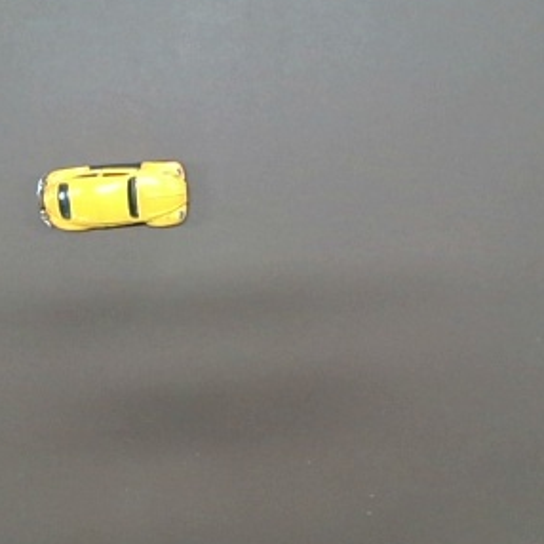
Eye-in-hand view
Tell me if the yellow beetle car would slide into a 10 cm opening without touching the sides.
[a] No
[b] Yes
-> b
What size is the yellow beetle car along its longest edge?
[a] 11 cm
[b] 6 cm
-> a
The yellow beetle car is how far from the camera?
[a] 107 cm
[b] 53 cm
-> b
